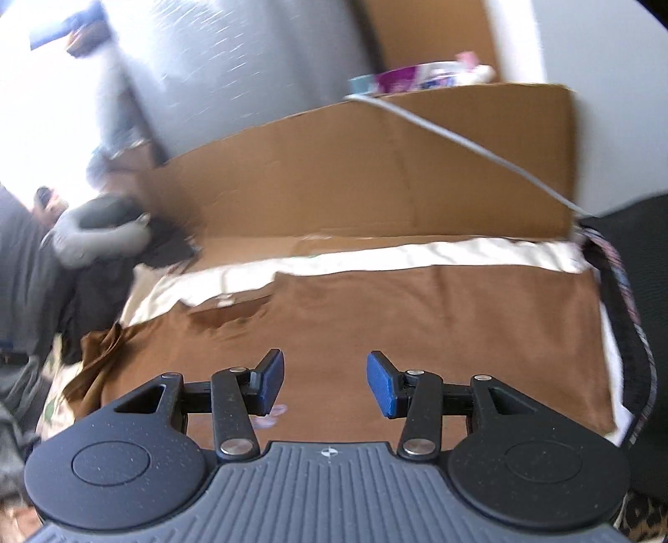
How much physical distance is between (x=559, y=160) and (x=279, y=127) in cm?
39.9

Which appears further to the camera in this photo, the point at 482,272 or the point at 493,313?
the point at 482,272

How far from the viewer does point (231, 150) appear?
1.705 ft

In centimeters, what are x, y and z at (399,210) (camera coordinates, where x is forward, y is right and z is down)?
(45.1, 9.7, -10.8)

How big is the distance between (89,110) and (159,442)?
80.4 cm

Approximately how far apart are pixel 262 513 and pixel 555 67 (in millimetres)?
425

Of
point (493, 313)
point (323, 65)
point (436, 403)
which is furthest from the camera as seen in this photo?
point (323, 65)

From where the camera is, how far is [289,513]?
40mm

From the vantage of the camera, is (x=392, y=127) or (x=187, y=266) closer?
(x=392, y=127)

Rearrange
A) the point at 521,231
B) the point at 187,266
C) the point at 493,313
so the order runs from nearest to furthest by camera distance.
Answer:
the point at 493,313 → the point at 521,231 → the point at 187,266

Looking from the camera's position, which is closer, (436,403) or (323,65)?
(436,403)

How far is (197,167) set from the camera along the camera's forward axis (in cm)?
58.0

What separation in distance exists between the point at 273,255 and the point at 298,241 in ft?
0.171

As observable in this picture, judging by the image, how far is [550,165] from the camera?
29.0 centimetres

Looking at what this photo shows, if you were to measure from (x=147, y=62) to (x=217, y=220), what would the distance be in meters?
0.415

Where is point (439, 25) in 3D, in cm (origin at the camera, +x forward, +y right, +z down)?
(44.2, 21.0, -51.2)

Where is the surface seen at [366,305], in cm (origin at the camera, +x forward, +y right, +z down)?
(36.4, 3.8, 2.6)

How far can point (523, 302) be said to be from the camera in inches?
11.27

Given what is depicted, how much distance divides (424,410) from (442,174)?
373mm

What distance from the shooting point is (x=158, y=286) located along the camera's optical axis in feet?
1.776

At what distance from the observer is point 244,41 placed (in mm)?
393

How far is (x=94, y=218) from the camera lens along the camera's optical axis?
24.46 inches

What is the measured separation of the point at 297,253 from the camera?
0.540m
